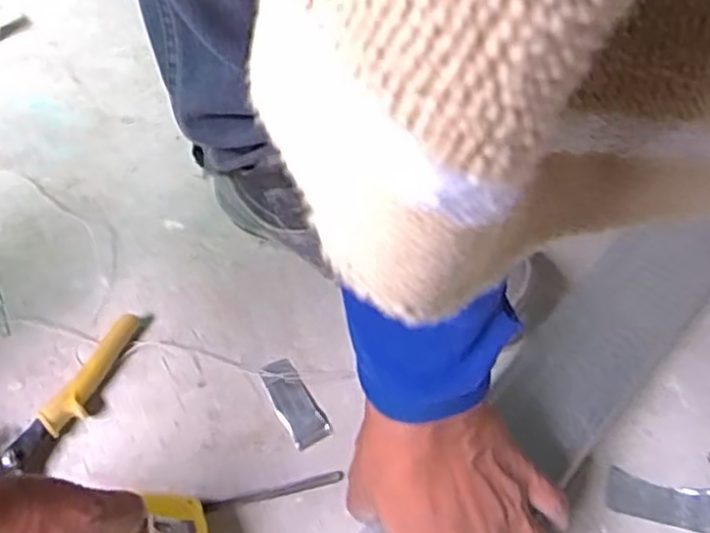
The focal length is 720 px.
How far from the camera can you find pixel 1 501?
332 millimetres

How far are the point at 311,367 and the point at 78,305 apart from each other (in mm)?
199

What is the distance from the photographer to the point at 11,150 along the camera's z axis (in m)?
0.69

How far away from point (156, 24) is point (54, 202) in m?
0.25

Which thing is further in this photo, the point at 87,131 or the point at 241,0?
the point at 87,131

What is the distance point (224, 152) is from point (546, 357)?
0.897 ft

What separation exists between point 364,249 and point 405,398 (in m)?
0.26

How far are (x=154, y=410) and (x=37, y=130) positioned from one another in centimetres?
34.4

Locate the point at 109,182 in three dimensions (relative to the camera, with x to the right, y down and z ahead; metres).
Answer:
(-0.229, -0.078, 0.663)

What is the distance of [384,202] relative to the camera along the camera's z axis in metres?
0.07

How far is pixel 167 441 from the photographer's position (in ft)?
1.69

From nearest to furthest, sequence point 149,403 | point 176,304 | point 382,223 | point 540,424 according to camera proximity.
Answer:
point 382,223 → point 540,424 → point 149,403 → point 176,304

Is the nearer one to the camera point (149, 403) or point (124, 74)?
point (149, 403)

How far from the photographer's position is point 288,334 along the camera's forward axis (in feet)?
1.86

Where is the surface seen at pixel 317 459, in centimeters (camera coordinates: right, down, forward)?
(-2.7, 13.7, 50.9)

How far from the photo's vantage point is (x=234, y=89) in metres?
0.46

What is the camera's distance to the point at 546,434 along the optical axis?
467mm

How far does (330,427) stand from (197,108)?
24.4cm

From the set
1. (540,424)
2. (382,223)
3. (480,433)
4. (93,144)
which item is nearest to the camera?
(382,223)

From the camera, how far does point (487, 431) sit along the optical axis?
1.234 feet

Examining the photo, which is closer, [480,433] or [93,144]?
[480,433]

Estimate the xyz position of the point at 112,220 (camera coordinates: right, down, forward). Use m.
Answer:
(-0.217, -0.041, 0.636)

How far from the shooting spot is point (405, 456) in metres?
0.36
